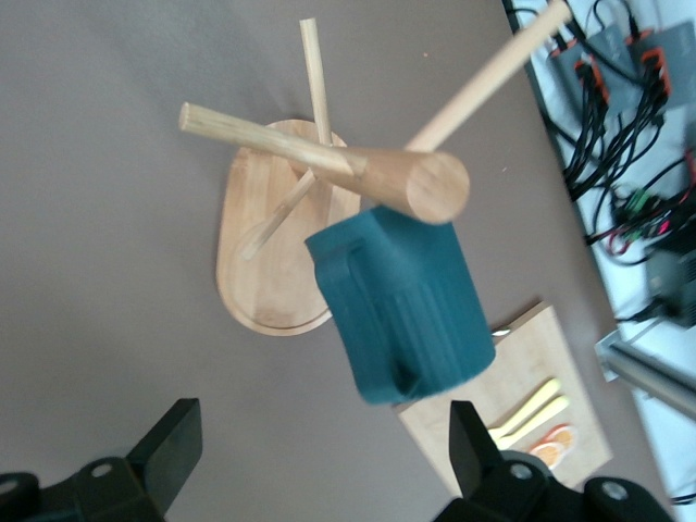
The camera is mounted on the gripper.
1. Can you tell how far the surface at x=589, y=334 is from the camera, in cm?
59.2 cm
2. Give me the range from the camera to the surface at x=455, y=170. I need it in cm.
14.5 cm
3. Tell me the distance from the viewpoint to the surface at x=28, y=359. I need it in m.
0.392 m
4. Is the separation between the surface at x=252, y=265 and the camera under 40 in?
Yes
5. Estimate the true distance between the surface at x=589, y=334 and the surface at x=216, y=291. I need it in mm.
507 mm
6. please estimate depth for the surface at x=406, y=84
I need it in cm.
42.2 cm
